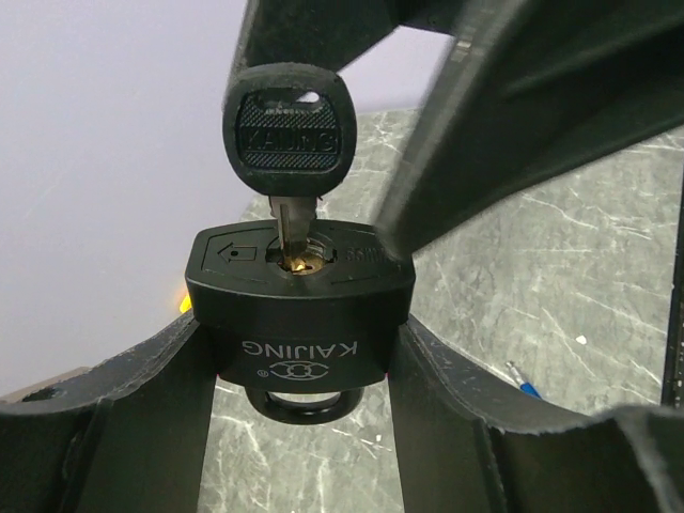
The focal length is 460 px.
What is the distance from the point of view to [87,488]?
0.061 metres

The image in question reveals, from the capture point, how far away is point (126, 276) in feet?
2.422

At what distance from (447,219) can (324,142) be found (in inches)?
1.14

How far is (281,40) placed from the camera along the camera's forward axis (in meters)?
0.151

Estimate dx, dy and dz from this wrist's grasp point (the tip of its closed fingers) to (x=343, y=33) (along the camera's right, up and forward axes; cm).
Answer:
(1.1, 9.7, 1.4)

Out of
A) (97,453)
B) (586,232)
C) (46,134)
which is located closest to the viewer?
(97,453)

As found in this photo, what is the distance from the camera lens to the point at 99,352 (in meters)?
0.711

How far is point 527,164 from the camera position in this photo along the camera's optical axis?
0.098 meters

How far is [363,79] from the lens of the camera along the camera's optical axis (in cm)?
94.0

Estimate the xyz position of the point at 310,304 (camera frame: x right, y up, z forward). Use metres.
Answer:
(-0.007, -0.011, 0.107)

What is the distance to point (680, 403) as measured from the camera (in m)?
0.422

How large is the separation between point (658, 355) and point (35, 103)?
0.802 m

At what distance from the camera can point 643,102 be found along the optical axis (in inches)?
3.99

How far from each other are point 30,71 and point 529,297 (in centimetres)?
70.9

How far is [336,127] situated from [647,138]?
2.67 inches

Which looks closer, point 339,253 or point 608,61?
point 608,61

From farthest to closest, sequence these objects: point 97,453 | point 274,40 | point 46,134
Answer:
point 46,134 > point 274,40 > point 97,453

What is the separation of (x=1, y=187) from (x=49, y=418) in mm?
682

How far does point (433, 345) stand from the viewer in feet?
0.347

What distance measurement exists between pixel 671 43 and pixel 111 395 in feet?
0.420

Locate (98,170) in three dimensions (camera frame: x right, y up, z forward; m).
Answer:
(-0.371, 0.131, 0.689)

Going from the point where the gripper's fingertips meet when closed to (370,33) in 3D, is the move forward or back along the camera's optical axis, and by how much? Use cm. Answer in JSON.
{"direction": "forward", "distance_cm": 1.9}

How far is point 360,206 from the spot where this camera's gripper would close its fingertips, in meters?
0.642

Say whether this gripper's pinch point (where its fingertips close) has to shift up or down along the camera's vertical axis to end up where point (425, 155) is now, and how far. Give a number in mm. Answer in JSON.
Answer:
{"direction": "up", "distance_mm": 37}

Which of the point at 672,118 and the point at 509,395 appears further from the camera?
the point at 672,118

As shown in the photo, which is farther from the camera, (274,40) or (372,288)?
(274,40)

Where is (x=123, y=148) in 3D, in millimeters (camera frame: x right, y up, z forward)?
(-346, 172, 717)
